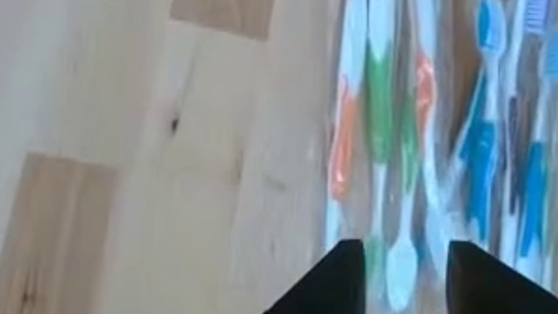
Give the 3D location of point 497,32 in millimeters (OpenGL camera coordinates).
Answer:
(111, 63, -298)

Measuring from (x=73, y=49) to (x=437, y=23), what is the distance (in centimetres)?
17.6

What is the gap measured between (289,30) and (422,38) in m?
0.069

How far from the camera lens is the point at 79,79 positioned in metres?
0.277

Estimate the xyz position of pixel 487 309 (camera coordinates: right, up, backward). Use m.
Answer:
(0.028, -0.020, -0.078)

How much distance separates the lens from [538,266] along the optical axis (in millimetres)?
291

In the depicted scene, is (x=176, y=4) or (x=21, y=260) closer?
(x=21, y=260)

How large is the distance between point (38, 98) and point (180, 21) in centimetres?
7.0

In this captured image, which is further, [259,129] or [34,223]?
[259,129]

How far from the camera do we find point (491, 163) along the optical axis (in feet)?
0.963

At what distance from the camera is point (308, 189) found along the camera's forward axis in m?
0.290

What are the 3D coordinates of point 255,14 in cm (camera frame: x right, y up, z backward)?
(-1.0, 6.9, -29.7)

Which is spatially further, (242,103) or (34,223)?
(242,103)

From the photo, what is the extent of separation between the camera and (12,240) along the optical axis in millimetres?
262

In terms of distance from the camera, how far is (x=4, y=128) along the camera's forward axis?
0.878 ft

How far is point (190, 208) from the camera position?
27.8cm

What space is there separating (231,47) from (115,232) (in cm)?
9.9

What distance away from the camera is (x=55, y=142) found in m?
0.271

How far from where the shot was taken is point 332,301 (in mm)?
78

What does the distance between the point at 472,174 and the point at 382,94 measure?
0.060m

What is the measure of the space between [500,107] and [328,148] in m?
0.091
